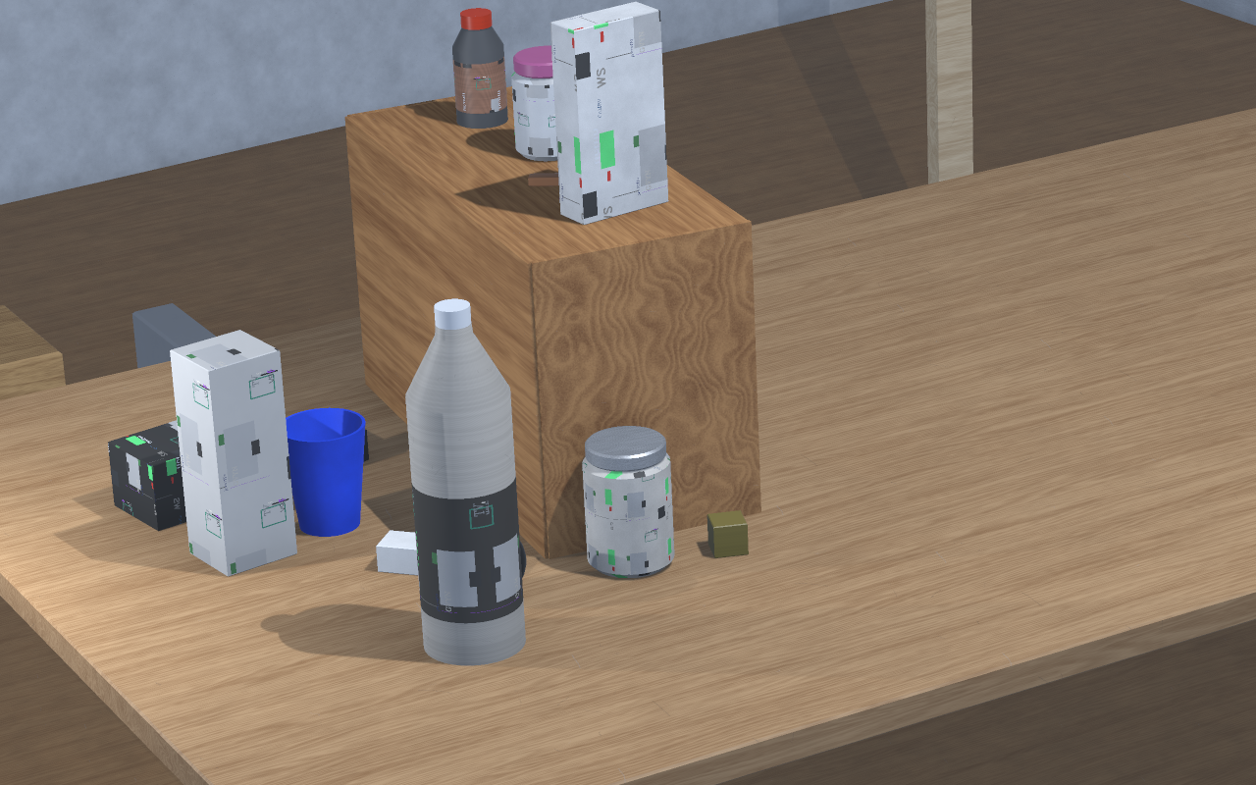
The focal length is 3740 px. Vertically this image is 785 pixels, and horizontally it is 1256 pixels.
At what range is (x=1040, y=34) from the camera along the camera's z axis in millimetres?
7648

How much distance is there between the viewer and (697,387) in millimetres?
3374

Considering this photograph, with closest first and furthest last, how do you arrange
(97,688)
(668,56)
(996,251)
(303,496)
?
(97,688), (303,496), (996,251), (668,56)

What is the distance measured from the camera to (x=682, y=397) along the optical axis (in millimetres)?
3371

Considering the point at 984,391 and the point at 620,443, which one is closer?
the point at 620,443

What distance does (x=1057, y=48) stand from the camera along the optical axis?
7.556 m

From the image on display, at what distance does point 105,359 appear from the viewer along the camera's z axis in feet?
20.343

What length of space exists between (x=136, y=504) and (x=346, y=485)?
212 mm

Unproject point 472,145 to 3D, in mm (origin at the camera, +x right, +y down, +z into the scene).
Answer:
(-148, -236, 3574)

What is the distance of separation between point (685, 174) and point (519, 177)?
347.0cm

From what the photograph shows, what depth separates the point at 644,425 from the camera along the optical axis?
3.365 meters

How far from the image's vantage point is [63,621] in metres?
3.297

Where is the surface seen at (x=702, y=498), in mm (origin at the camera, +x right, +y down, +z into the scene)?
(68, 97, 3416)

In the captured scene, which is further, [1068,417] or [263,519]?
[1068,417]

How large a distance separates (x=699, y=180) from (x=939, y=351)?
3137mm

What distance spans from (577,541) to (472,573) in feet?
0.808

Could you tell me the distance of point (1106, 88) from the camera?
729.9 cm
